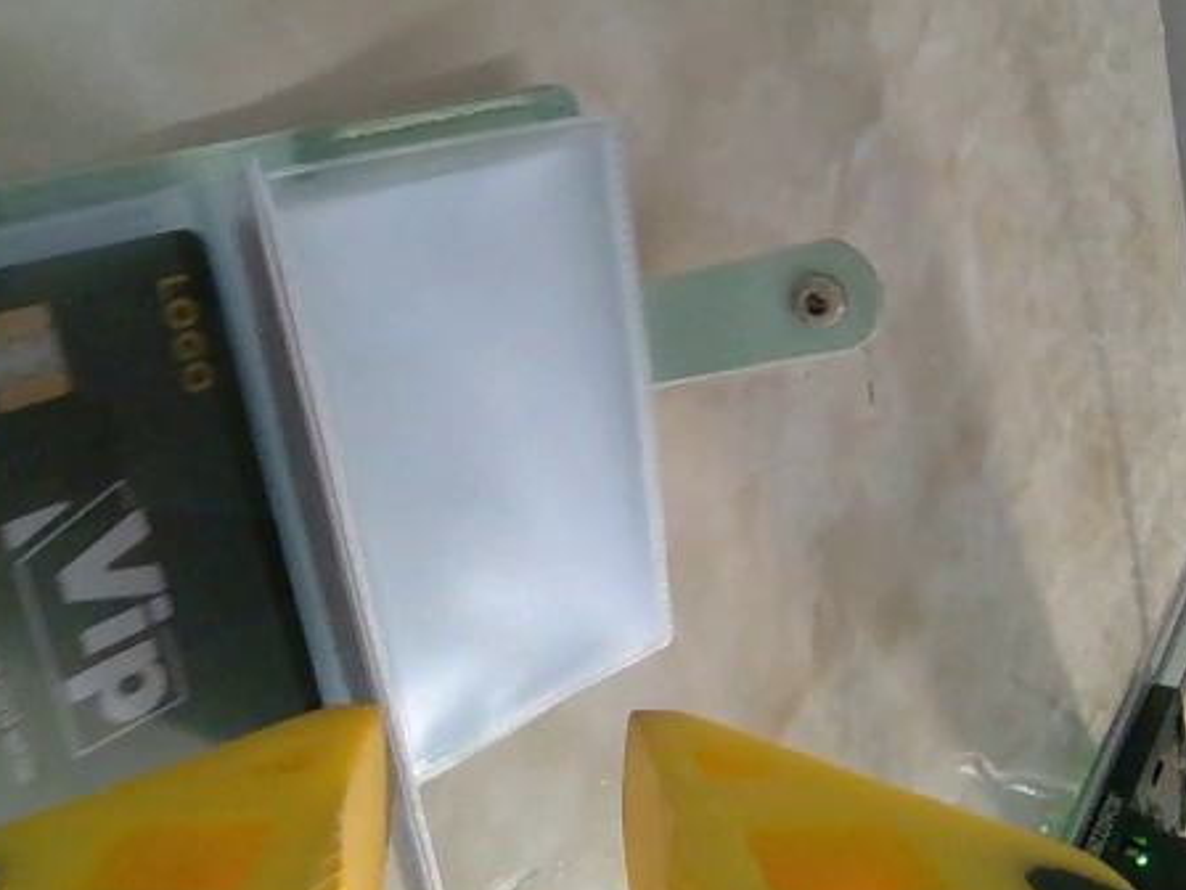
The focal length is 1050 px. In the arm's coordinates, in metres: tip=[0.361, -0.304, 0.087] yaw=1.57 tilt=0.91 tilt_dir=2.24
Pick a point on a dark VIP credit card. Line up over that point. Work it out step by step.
Dark VIP credit card: pixel (17, 504)
Spot straight below the gripper: (196, 660)
Gap right in the picture ≈ -0.023 m
Gap up in the picture ≈ 0.021 m
Picture right, in the arm's axes = (cos(yaw), sin(yaw)) = (cos(1.57), sin(1.57)) = (0.001, 1.000)
Picture up, in the arm's axes = (-sin(yaw), cos(yaw)) = (-1.000, 0.001)
Move = gap right × picture right + gap up × picture up = -0.023 × (0.001, 1.000) + 0.021 × (-1.000, 0.001) = (-0.021, -0.023) m
Target = tip + move = (0.361, -0.304) + (-0.021, -0.023) = (0.340, -0.327) m
Length of the move = √((-0.021)² + (-0.023)²) = 0.031 m
Lined up already (within 0.02 m)? 0.031 ≥ 0.02, so no
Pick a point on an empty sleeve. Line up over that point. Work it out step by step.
Empty sleeve: pixel (467, 411)
Spot straight below the gripper: (196, 660)
Gap right in the picture ≈ 0.045 m
Gap up in the picture ≈ 0.033 m
Picture right, in the arm's axes = (cos(yaw), sin(yaw)) = (cos(1.57), sin(1.57)) = (0.001, 1.000)
Picture up, in the arm's axes = (-sin(yaw), cos(yaw)) = (-1.000, 0.001)
Move = gap right × picture right + gap up × picture up = 0.045 × (0.001, 1.000) + 0.033 × (-1.000, 0.001) = (-0.033, 0.045) m
Target = tip + move = (0.361, -0.304) + (-0.033, 0.045) = (0.328, -0.259) m
Length of the move = √((-0.033)² + 0.045²) = 0.056 m
Lined up already (within 0.02 m)? 0.056 ≥ 0.02, so no
